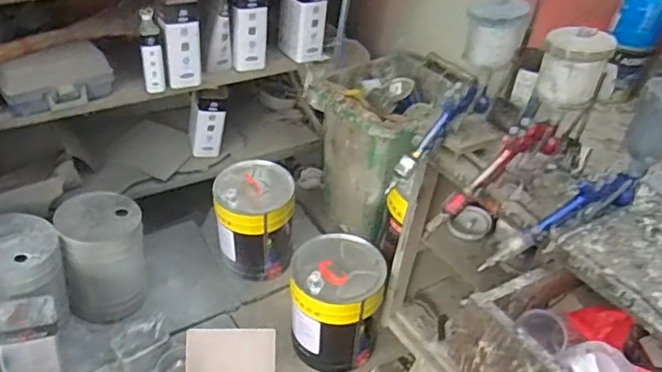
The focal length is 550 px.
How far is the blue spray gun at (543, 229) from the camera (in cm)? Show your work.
Opposite edges: (477, 267), (634, 194)
Actual size ≈ 30.8 cm
Size in the image = √((634 − 477)² + (267 − 194)²) = 173 px
Distance from the camera = focal length × actual size / size in the image = 550 × 30.8 / 173 = 97.9 cm
